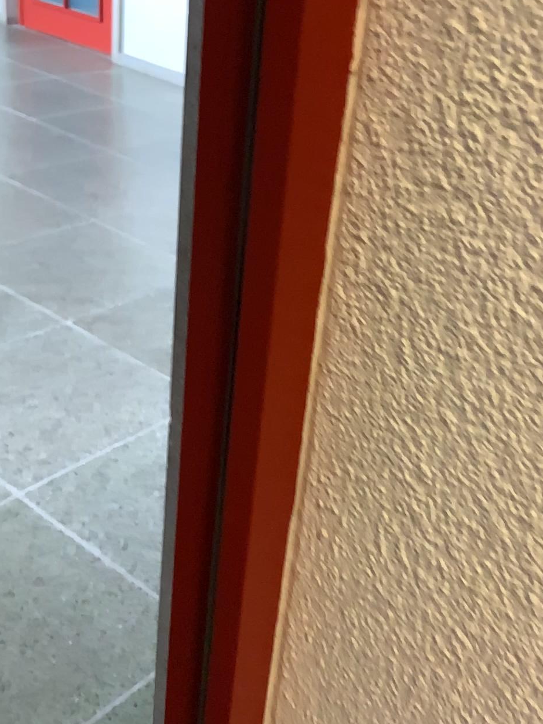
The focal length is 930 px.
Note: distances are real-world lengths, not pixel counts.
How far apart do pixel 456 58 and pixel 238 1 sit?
3.2 inches

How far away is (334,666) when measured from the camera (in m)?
0.44

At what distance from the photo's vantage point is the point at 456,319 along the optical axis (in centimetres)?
33

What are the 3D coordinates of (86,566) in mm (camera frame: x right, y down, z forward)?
(-433, 480, 2212)

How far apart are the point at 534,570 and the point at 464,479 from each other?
41 mm

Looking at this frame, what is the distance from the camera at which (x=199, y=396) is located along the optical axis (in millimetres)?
414

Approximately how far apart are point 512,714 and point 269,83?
0.26 meters

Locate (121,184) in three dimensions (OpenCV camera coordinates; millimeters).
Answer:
(-716, -850, 4485)

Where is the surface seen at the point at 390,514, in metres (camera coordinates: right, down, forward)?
(0.05, 0.06, 0.38)

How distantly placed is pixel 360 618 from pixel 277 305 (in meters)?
0.16

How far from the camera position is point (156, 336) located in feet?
10.7

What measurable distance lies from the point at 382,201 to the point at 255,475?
13 centimetres

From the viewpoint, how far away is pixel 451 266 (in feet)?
1.05

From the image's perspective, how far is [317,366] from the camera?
1.26 feet

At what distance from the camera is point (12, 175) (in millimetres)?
4471

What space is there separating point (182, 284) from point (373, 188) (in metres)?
0.11

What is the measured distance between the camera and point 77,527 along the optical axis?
233cm

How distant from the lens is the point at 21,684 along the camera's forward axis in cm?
190
